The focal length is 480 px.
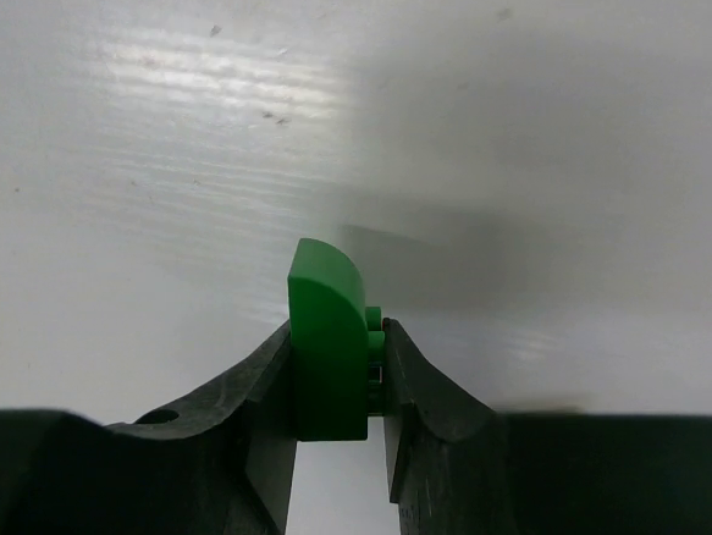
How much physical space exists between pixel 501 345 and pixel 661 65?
104 mm

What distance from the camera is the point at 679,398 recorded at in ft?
0.59

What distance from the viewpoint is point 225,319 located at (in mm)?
178

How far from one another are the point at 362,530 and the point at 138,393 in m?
0.11

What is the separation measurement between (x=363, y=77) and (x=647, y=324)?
0.435 ft

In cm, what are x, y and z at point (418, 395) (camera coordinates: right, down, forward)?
(1.1, 2.3, 8.6)

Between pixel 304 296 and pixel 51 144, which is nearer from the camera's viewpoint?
pixel 304 296

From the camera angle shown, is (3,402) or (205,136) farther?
(3,402)

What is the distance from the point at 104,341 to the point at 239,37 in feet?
0.40

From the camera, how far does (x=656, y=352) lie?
0.573 feet

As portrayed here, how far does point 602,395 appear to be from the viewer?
18.1 centimetres

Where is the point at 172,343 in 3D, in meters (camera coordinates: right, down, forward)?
(-0.070, 0.029, 0.182)

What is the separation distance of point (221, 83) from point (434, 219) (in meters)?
0.08

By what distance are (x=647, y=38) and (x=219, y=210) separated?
5.73 inches

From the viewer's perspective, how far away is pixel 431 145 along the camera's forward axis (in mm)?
155

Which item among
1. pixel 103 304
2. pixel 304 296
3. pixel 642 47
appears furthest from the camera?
pixel 103 304

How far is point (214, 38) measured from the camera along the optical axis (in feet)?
0.48

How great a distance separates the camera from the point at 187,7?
0.14 metres

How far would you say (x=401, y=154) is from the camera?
0.16 metres

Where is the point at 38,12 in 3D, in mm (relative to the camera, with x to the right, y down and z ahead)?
(-98, -78, 147)

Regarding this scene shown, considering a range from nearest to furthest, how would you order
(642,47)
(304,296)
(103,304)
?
(304,296), (642,47), (103,304)

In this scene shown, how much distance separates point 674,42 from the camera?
0.14 metres

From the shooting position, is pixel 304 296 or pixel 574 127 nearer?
pixel 304 296
